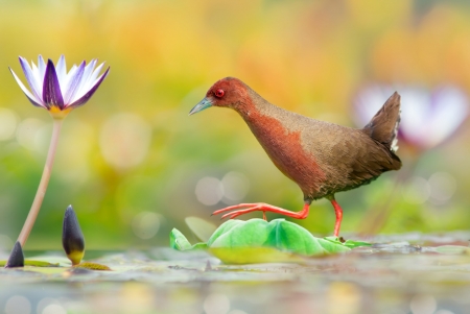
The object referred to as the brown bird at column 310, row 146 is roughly 22cm long.
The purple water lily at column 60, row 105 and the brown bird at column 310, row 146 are 27cm apart.
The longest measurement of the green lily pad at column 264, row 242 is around 18cm.
